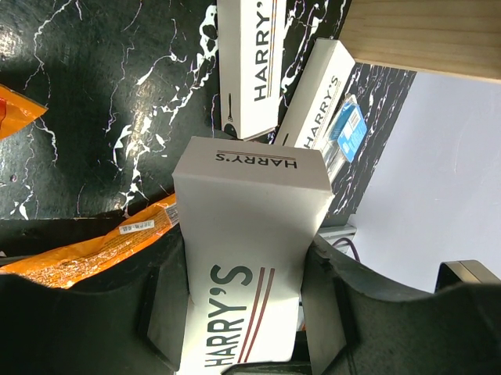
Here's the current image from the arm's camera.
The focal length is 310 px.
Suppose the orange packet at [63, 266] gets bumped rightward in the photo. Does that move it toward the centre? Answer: yes
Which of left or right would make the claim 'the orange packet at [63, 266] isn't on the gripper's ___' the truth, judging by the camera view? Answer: right
